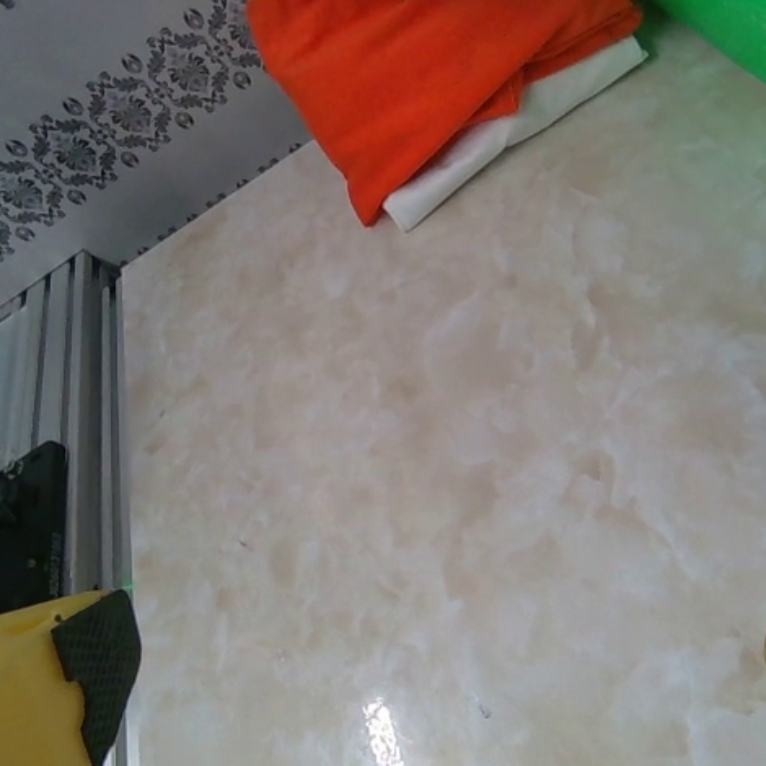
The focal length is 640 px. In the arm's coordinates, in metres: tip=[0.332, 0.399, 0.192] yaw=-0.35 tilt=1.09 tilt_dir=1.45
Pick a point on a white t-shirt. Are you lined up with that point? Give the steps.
White t-shirt: at (504, 134)
Where the gripper would land if lowered straight down: (650, 729)
Error right in the image ≈ -0.026 m
Error up in the image ≈ 0.318 m
Image right, in the arm's axes = (cos(yaw), sin(yaw)) = (cos(-0.35), sin(-0.35)) = (0.939, -0.343)
Image up, in the arm's axes = (-sin(yaw), cos(yaw)) = (0.343, 0.939)
Move = error right × image right + error up × image up = -0.026 × (0.939, -0.343) + 0.318 × (0.343, 0.939) = (0.085, 0.308) m
Goal = tip + move = (0.332, 0.399) + (0.085, 0.308) = (0.417, 0.707) m
Length of the move = √(0.085² + 0.308²) = 0.320 m
Lined up (within 0.02 m)? 0.320 ≥ 0.02, so no
